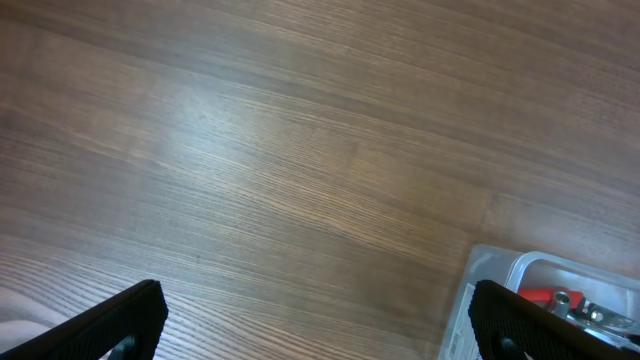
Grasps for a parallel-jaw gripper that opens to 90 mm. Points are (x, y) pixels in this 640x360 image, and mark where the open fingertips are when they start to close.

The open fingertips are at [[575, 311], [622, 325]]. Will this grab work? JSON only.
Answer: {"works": false, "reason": "finger_hits_object"}

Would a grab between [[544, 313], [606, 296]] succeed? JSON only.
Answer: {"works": false, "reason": "slips"}

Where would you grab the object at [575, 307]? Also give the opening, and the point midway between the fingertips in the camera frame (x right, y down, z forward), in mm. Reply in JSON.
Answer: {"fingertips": [[555, 330], [595, 279]], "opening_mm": 73, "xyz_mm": [286, 139, 362]}

